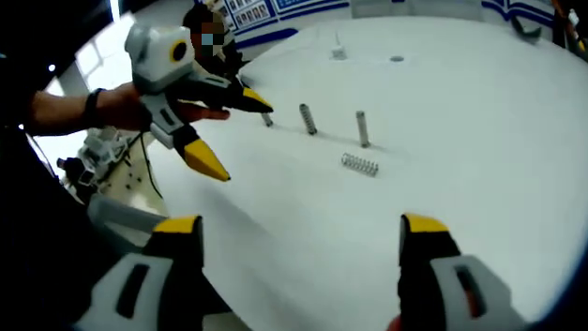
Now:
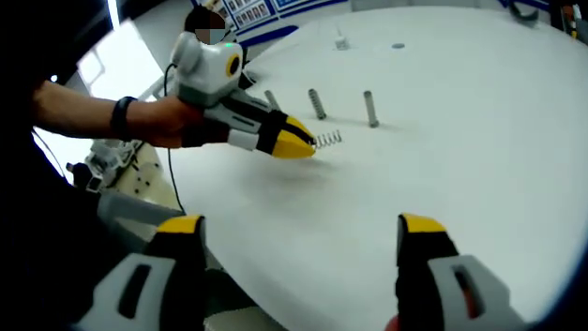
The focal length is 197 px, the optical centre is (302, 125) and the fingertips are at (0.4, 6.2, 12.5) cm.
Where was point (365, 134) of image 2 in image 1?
[356, 152]
